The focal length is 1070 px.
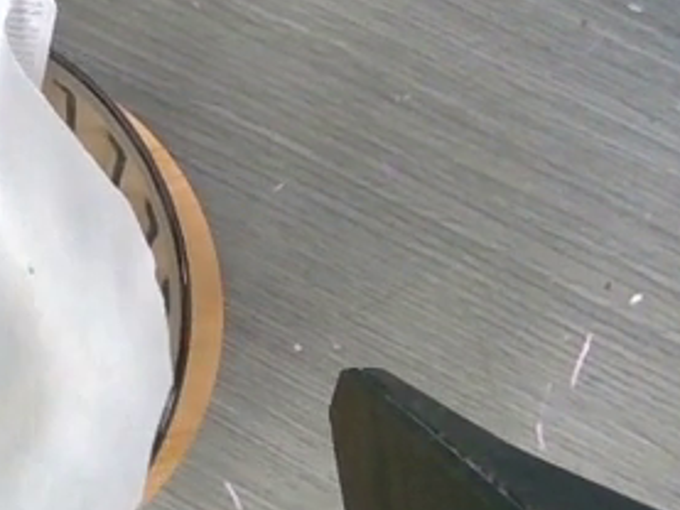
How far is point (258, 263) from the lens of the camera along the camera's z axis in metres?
0.342

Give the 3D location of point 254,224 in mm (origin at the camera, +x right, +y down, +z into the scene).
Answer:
(-28, -10, 343)

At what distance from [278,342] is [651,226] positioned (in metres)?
0.119

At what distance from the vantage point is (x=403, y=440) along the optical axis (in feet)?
0.407

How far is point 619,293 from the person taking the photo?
0.353 metres

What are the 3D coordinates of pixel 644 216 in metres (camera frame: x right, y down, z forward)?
(0.090, -0.012, 0.356)

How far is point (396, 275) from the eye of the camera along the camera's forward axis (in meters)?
0.346

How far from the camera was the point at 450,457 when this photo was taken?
111mm

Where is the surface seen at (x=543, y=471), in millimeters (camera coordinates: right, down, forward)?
(19, 21, 110)

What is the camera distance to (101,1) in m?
0.344

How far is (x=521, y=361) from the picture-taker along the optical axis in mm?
348

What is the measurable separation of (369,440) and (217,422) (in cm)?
20.6

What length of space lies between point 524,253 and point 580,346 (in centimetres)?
3.3

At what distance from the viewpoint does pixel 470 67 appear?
354 mm

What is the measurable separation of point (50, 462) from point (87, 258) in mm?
33

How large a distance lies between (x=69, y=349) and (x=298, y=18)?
0.210m

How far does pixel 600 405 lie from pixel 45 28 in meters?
0.238

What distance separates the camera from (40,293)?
161mm
